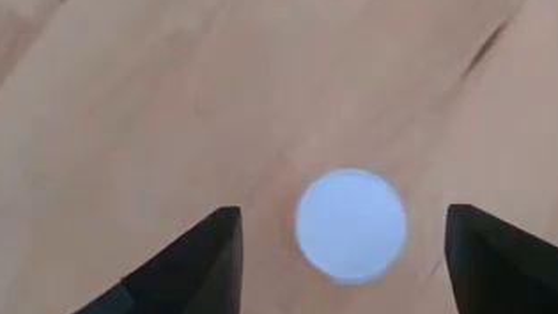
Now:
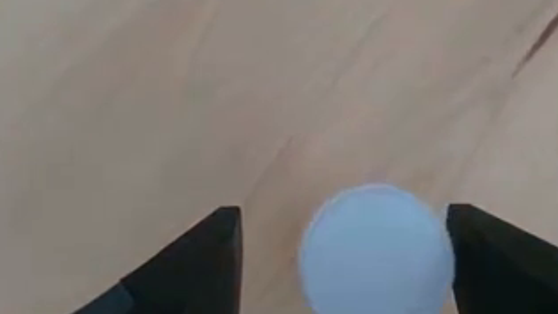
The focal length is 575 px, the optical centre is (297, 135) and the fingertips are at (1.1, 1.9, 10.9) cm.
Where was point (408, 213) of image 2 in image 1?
[376, 188]
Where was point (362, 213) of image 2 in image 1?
[342, 189]
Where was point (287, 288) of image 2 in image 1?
[285, 255]
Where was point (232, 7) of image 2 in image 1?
[230, 41]
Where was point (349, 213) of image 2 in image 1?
[332, 190]
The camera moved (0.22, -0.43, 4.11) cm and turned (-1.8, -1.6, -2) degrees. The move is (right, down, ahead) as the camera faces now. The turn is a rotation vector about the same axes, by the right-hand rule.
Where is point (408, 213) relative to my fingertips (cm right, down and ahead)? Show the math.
Same point in image 1: (376, 188)
Lens distortion: small
Without the rotation = (376, 188) rotated by (1.8, 1.6, 2) degrees = (391, 173)
Disparity in y = 173 − 213 = -40 px
Pixels from centre = 173 − 135 = 38 px
Depth = (focal length × move down − pixels from centre × move ahead) ÷ disparity = (575 × (-0.43) − 38 × 4.11) ÷ (-40) = (-247.25 − 156.18) ÷ (-40) = -403.43 ÷ (-40) = 10.1 cm
Right of the camera = (x − centre x) × depth ÷ focal length = (408 − 297) × 10.1 ÷ 575 = 1.9 cm
Down from the camera = (y − centre y) × depth ÷ focal length = (213 − 135) × 10.1 ÷ 575 = 1.4 cm
Offset = (right, down, depth) − fingertips = (1.9, 1.4, 10.1) − (1.1, 1.9, 10.9) = (0.8, -0.5, -0.8) cm
Between the fingers? yes
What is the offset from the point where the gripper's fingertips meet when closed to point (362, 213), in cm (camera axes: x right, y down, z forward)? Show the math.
Same point in image 1: (342, 189)
Lens distortion: small
Without the rotation = (342, 189) rotated by (1.8, 1.6, 2) degrees = (356, 173)
Disparity in y = 173 − 213 = -40 px
Pixels from centre = 173 − 135 = 38 px
Depth = (focal length × move down − pixels from centre × move ahead) ÷ disparity = (575 × (-0.43) − 38 × 4.11) ÷ (-40) = (-247.25 − 156.18) ÷ (-40) = -403.43 ÷ (-40) = 10.1 cm
Right of the camera = (x − centre x) × depth ÷ focal length = (362 − 297) × 10.1 ÷ 575 = 1.1 cm
Down from the camera = (y − centre y) × depth ÷ focal length = (213 − 135) × 10.1 ÷ 575 = 1.4 cm
Offset = (right, down, depth) − fingertips = (1.1, 1.4, 10.1) − (1.1, 1.9, 10.9) = (0.0, -0.5, -0.8) cm
Between the fingers? yes
